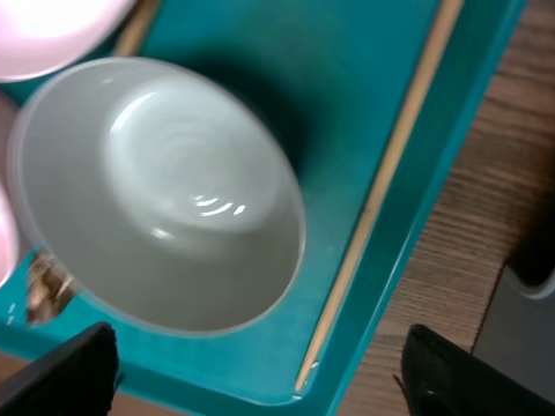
Question: Does the spot at (275, 299) lie farther from the camera than the spot at (465, 353)?
Answer: Yes

Question: Depth reading at the thin wooden chopstick at (378, 191)? Tell me briefly.
Answer: Depth: 17 centimeters.

Question: does the spot at (496, 186) sit further than 8 centimeters away from the lens
Answer: Yes

Question: Please tell me the depth of the spot at (222, 148) as seen from the camera. Tell me briefly.
Answer: I'd say 17 centimeters.

